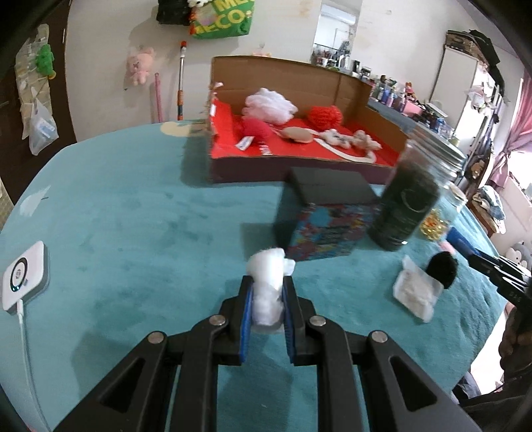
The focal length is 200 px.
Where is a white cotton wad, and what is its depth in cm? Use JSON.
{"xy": [268, 282], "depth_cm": 10.9}
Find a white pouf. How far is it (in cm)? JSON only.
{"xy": [271, 104], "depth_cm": 31.3}
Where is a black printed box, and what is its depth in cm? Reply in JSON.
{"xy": [328, 214], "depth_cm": 12.7}
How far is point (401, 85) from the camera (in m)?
1.098
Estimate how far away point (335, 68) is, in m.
1.026
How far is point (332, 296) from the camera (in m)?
0.150
